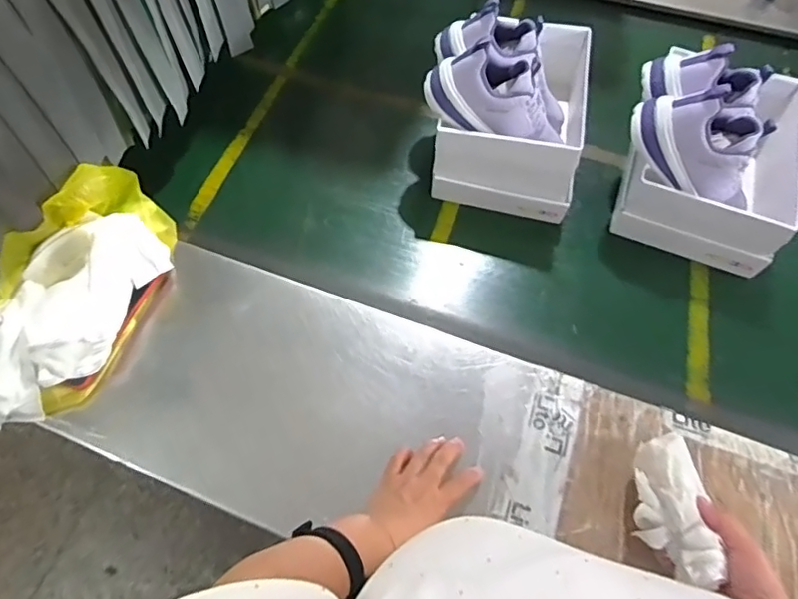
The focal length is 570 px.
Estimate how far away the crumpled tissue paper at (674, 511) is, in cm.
54.8
